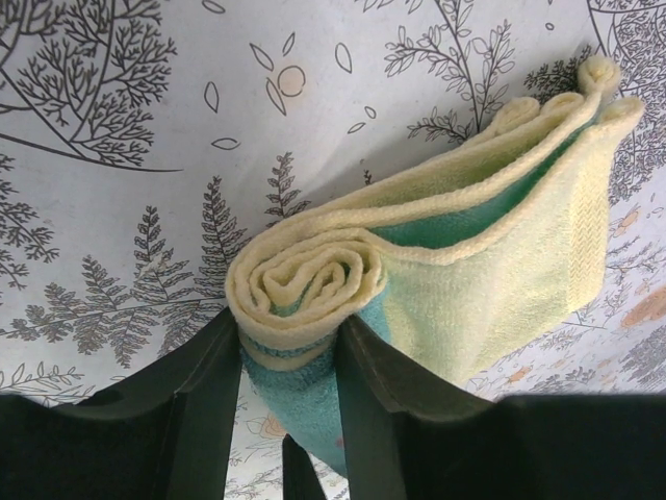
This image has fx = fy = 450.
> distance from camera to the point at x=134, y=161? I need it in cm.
roughly 10.0 centimeters
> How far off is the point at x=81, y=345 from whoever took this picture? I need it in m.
roughly 0.126 meters
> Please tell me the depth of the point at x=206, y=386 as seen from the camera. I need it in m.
roughly 0.084 meters
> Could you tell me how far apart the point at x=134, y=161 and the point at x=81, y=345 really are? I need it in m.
roughly 0.062 meters
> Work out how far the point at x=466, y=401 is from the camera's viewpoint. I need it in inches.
roughly 2.9 inches
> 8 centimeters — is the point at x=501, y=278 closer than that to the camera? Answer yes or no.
no
